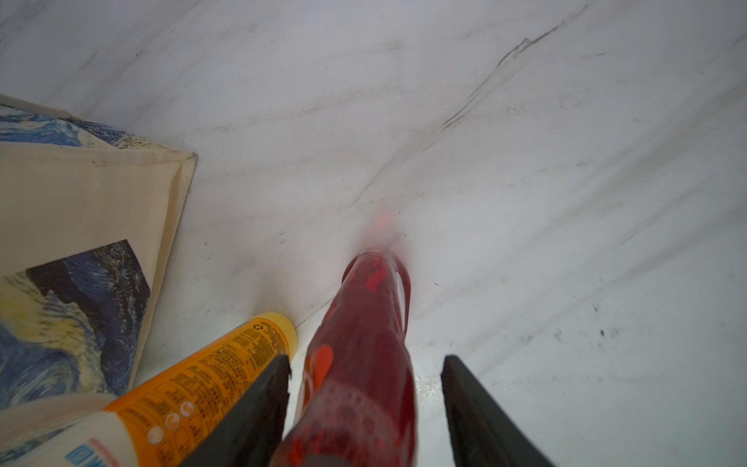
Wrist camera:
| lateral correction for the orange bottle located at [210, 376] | left |
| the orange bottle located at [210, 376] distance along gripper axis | 31 mm |
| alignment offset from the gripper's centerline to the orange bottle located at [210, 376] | left 87 mm, down 48 mm |
